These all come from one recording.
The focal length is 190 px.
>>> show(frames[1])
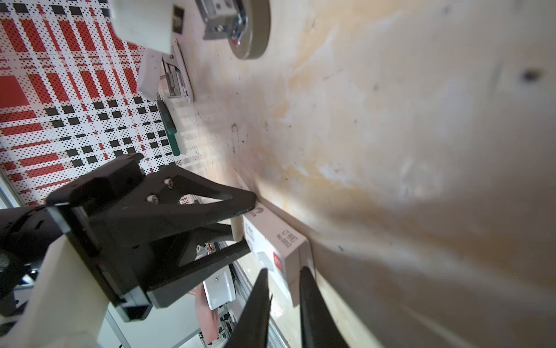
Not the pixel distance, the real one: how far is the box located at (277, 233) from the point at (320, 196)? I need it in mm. around 38 millimeters
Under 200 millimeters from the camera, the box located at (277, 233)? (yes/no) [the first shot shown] yes
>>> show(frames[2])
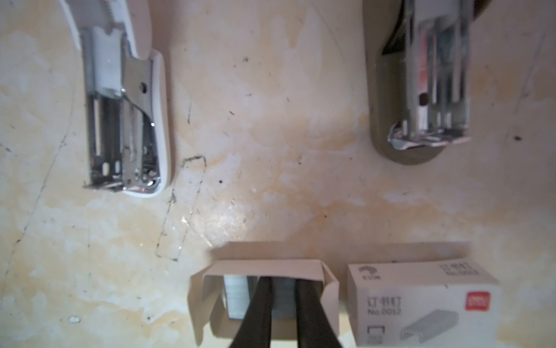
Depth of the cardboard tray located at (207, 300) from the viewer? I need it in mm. around 89 millimeters
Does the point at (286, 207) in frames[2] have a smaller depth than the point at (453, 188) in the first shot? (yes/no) no
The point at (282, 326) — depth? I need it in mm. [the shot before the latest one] around 194 millimeters
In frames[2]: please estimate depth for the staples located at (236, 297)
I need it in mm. around 93 millimeters
